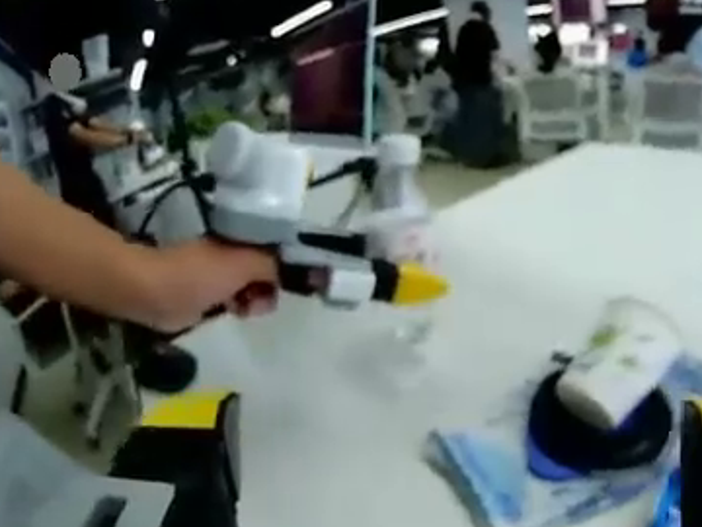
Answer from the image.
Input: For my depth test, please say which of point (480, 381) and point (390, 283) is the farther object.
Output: point (480, 381)
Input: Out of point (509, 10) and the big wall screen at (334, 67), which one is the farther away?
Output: point (509, 10)
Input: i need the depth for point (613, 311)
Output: approximately 251 mm
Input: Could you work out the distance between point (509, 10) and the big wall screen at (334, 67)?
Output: approximately 4667 mm
